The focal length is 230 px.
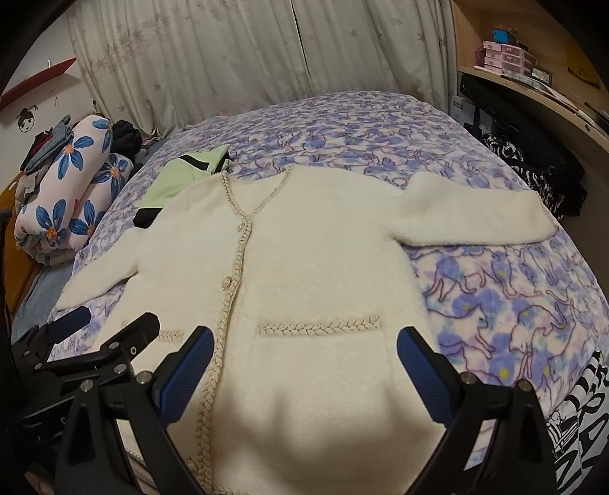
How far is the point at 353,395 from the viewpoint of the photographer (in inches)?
7.86

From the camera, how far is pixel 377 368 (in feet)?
0.70

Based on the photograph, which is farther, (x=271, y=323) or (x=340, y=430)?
(x=271, y=323)

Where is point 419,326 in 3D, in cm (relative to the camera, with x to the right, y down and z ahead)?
(13.0, 7.4, 23.7)

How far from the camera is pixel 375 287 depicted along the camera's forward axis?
28.8 centimetres

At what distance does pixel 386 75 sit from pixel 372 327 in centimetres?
147.1

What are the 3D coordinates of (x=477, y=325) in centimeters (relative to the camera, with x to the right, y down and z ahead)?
(21.6, 7.9, 22.6)

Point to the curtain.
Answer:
(236,57)

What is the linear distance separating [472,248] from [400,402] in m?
0.27

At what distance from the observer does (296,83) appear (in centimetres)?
108.6

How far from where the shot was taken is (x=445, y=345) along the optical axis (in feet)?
0.74

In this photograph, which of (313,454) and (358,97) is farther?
(358,97)

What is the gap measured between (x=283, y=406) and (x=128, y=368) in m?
0.17

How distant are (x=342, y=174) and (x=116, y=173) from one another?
1.03 meters

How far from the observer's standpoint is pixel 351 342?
23.9cm

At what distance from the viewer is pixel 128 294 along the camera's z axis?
364mm

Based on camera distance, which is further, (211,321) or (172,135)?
(172,135)

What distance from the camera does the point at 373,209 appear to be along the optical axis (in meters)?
0.39
